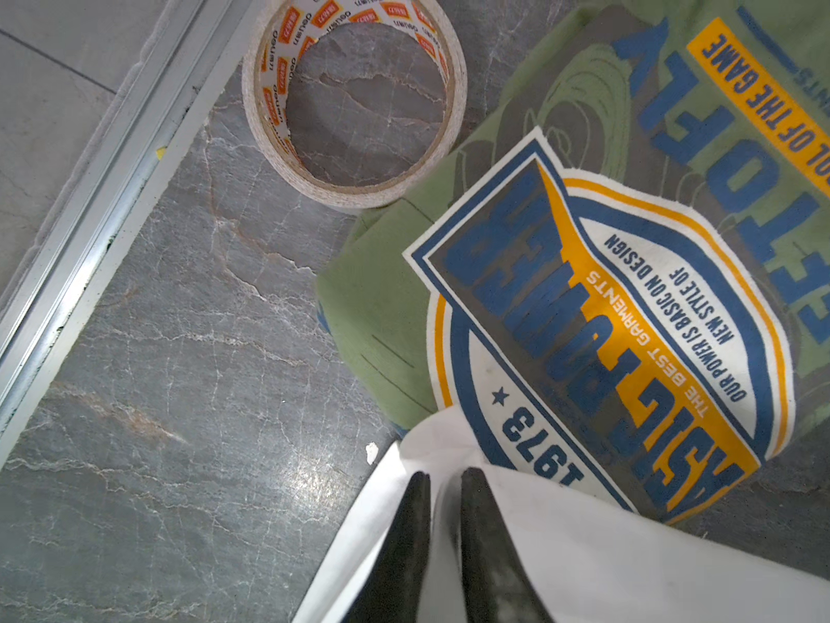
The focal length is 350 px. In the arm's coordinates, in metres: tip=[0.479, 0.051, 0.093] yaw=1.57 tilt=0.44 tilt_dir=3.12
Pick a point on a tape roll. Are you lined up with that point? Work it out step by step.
Tape roll: at (347, 193)
Where the gripper would land: (443, 500)
Gap right in the picture ~ -0.037 m
Gap up in the picture ~ 0.089 m
Picture right, in the arm's axes = (cos(yaw), sin(yaw)) = (cos(1.57), sin(1.57)) = (0.001, 1.000)
Picture up, in the arm's axes = (-sin(yaw), cos(yaw)) = (-1.000, 0.001)
Move = gap right * picture right + gap up * picture up = -0.037 * (0.001, 1.000) + 0.089 * (-1.000, 0.001) = (-0.089, -0.037) m
New position = tip + move = (0.479, 0.051) + (-0.089, -0.037) = (0.390, 0.014) m
Distance to move = sqrt((-0.089)**2 + (-0.037)**2) = 0.096 m
Lined up (within 0.02 m)? 0.096 >= 0.02, so no
